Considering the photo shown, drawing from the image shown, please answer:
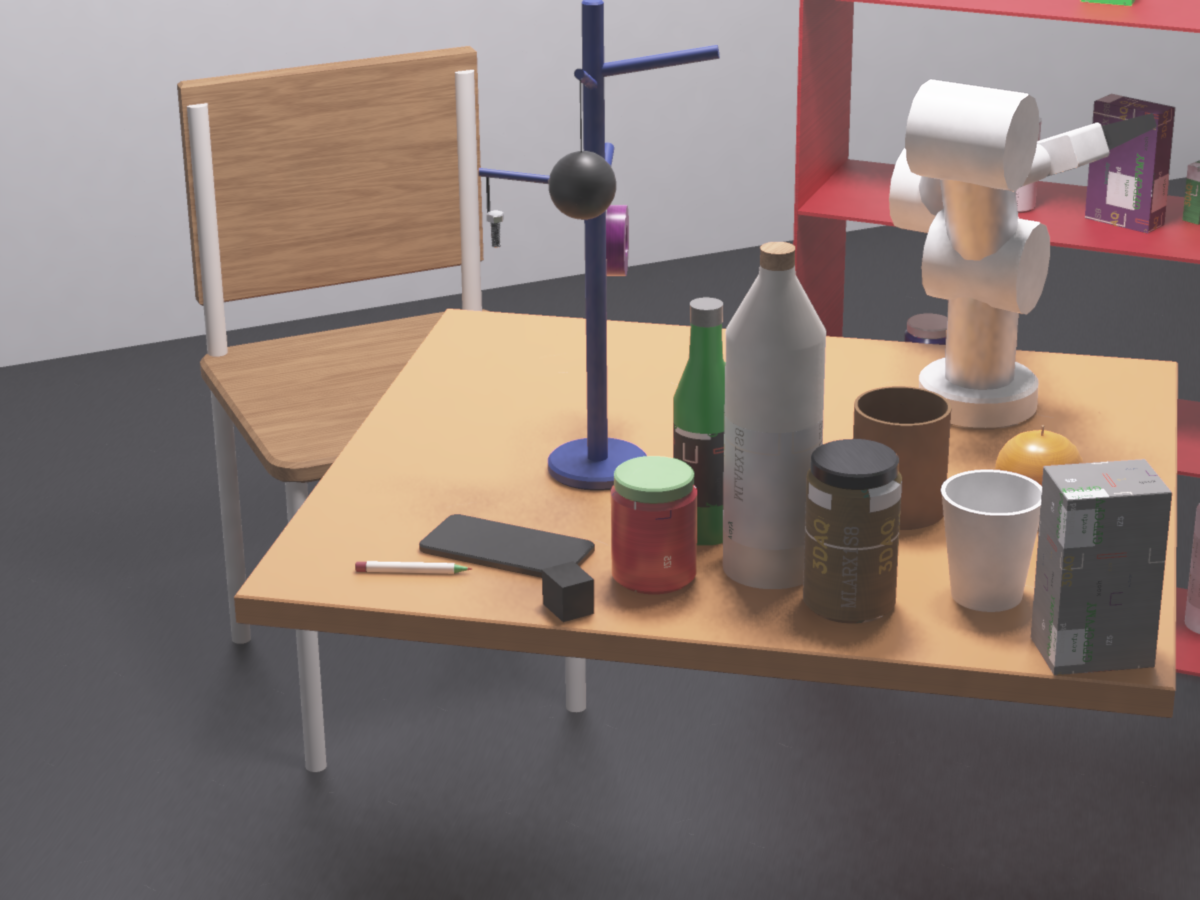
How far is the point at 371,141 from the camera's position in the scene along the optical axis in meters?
3.350

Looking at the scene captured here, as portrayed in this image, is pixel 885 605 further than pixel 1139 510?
Yes

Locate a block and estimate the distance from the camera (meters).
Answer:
(568, 591), 2.116 meters

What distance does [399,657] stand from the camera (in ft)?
11.566

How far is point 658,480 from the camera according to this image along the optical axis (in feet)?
7.021

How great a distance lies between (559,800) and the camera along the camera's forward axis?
3.181 meters

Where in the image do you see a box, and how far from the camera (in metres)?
[1100,566], 1.995 metres

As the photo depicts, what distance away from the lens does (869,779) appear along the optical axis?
3.219m

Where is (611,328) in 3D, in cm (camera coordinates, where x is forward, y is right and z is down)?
(274.4, 1.3, -13.8)

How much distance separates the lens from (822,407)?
2.135m

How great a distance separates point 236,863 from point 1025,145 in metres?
1.393

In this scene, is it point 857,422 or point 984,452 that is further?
point 984,452

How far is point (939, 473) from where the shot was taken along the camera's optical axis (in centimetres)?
227.3

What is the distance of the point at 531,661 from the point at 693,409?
4.488 feet

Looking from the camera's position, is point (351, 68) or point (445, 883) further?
point (351, 68)

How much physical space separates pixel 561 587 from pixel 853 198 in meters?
1.470

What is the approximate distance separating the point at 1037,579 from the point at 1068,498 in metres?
0.118

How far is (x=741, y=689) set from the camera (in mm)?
3433

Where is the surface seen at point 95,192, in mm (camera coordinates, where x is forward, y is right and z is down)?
(4463, -932, -476)
